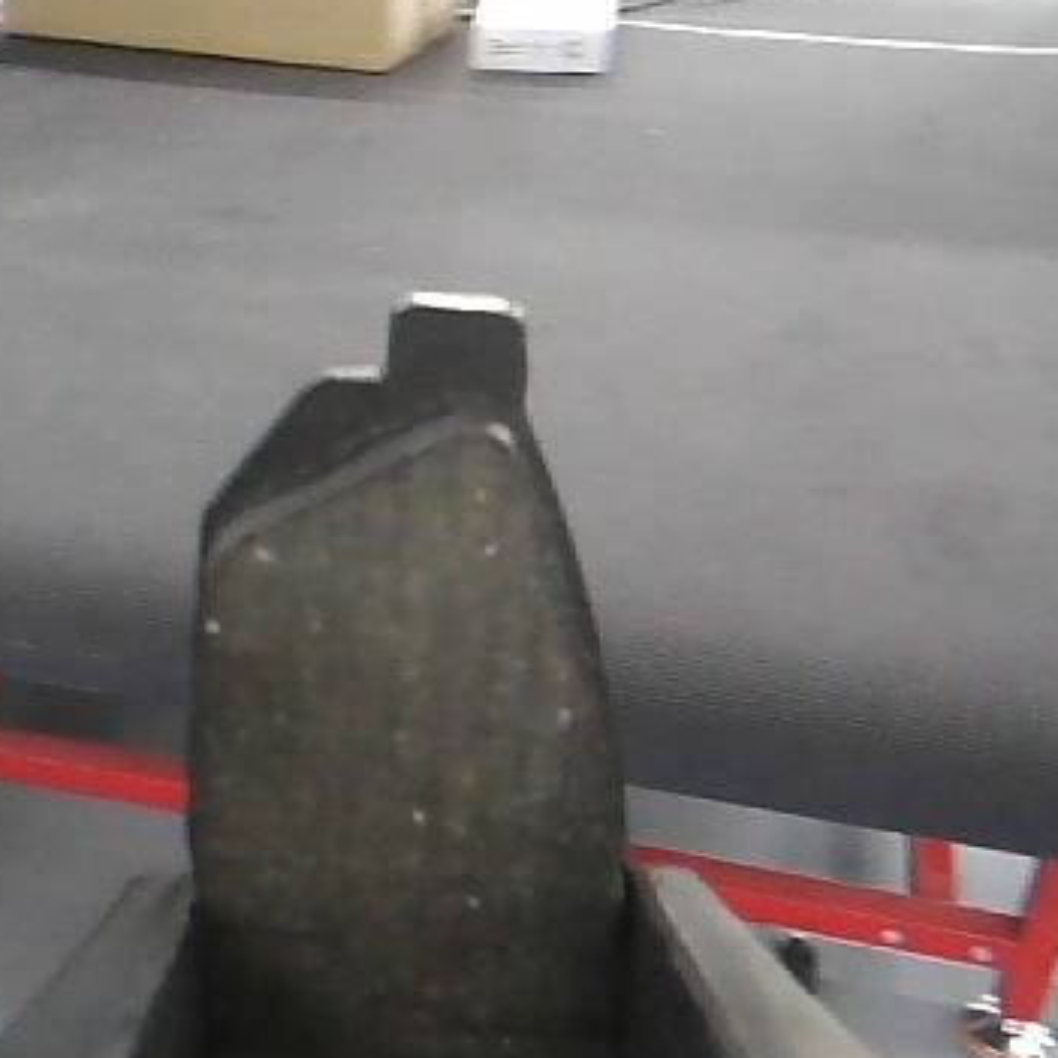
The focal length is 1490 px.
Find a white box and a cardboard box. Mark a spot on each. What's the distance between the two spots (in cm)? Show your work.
White box: pixel (550, 7), depth ≈ 158.8 cm
Cardboard box: pixel (348, 1), depth ≈ 150.0 cm
Gap in the image plane ≈ 21.2 cm
Depth gap = 158.8 - 150.0 = 8.8 cm
Straight-line distance = sqrt(gap in the image plane^2 + depth gap^2) = sqrt(21.2^2 + 8.8^2) = 23.0 cm
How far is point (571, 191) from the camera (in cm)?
119.6
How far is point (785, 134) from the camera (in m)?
1.347
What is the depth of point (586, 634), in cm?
11.7
